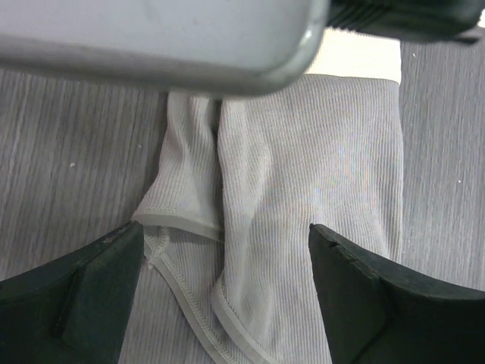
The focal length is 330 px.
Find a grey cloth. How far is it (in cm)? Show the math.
Location: (282, 161)
Opposite edges: (133, 217), (401, 220)
Apparent span = sqrt((401 - 133)^2 + (220 - 217)^2) = 268 px
Physical span: about 16.6 cm
Depth = focal length * physical span / apparent span = 330 * 16.6 / 268 = 20.4 cm
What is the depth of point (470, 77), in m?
0.23
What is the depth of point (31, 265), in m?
0.16
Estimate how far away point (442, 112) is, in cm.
22.4
